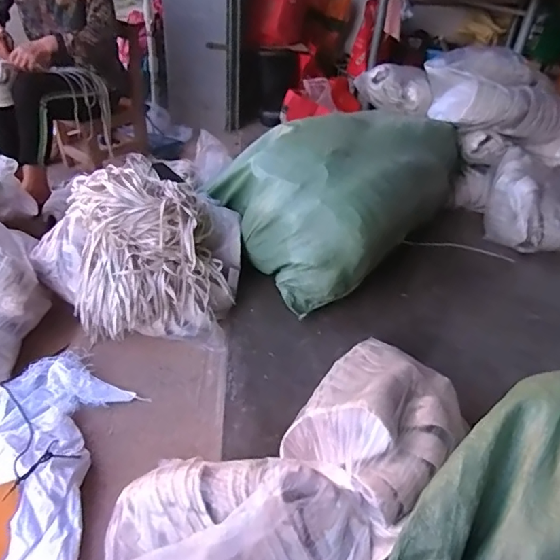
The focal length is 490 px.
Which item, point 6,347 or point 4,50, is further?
point 4,50

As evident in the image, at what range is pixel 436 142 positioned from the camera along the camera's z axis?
1.816 metres

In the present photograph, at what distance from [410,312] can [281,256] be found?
42.3 centimetres

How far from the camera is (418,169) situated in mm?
1440

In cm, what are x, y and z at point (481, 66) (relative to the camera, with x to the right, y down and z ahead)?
(79.3, -83.8, 193.1)

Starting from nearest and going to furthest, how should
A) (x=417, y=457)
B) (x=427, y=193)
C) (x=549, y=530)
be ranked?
(x=549, y=530)
(x=417, y=457)
(x=427, y=193)

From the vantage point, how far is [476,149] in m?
1.910

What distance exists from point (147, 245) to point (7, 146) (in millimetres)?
946

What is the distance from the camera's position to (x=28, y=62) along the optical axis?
1.691 meters

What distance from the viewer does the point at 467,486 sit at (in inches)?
27.92

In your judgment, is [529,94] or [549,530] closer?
[549,530]

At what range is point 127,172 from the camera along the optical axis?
1361mm

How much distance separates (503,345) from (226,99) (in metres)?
1.855

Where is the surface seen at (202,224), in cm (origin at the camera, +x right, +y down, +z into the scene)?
(-22.9, -16.3, 144.3)

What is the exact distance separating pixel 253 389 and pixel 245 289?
1.208 ft

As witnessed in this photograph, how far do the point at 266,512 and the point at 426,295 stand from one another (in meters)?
0.927

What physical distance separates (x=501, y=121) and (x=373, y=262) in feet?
2.740

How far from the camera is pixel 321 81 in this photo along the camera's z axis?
8.380 feet

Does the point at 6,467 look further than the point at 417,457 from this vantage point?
Yes

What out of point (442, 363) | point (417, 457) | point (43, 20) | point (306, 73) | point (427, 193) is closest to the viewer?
point (417, 457)

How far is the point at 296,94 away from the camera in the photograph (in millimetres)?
2416

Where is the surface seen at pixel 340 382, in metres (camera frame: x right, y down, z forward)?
(0.125, 0.215, 1.023)

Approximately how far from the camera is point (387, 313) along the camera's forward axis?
1.441 m
